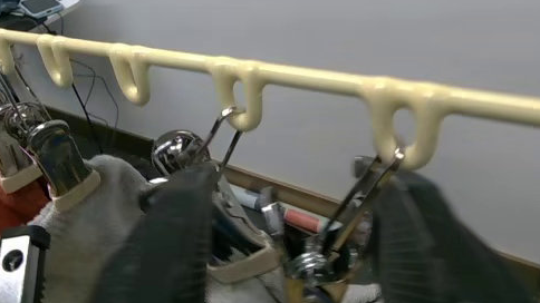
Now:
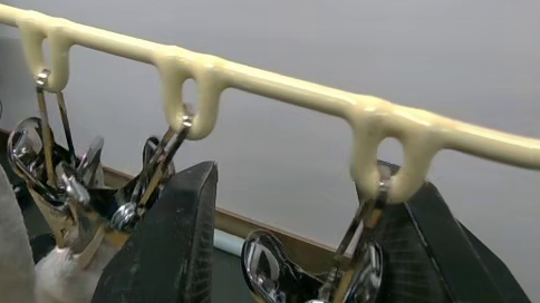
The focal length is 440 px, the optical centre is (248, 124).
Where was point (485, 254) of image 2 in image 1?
on the gripper
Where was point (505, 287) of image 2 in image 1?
on the gripper
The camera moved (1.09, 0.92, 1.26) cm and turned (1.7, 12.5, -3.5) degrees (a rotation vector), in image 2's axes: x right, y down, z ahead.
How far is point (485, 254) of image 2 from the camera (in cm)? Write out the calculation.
Match in image 1: it moves with the camera, so can't triangulate
Depth ≈ 6.7 cm
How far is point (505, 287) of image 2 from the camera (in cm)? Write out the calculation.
Match in image 1: it moves with the camera, so can't triangulate
Depth ≈ 6.4 cm
